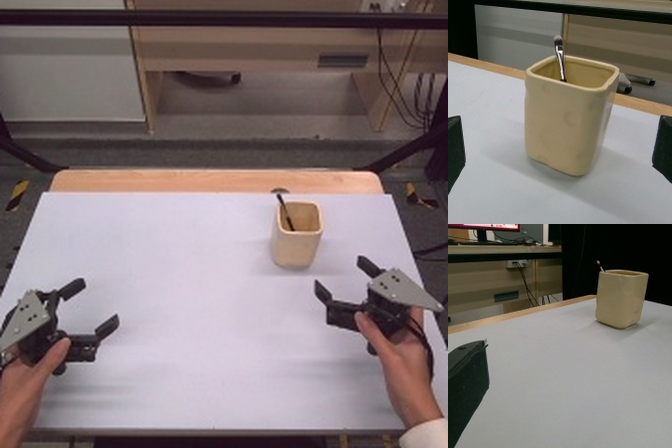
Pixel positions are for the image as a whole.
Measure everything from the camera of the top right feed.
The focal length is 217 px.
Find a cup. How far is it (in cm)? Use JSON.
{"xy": [570, 120], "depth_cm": 19.8}
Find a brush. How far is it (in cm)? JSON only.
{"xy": [559, 56], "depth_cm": 25.3}
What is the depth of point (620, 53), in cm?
133.6
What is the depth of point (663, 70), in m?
1.260
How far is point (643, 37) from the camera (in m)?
1.226
